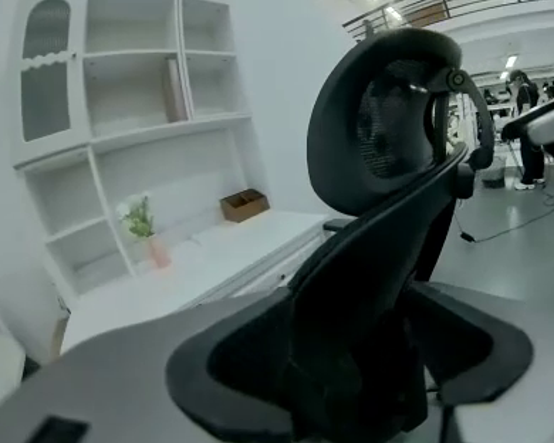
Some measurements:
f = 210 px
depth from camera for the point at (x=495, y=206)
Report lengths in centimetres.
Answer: 159.8 centimetres
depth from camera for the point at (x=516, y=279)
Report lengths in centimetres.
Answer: 85.7 centimetres
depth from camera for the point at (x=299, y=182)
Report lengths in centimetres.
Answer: 135.3 centimetres
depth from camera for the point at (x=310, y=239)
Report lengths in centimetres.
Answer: 86.6 centimetres
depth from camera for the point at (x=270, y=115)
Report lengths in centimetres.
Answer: 115.6 centimetres
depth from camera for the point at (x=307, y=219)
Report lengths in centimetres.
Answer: 94.1 centimetres
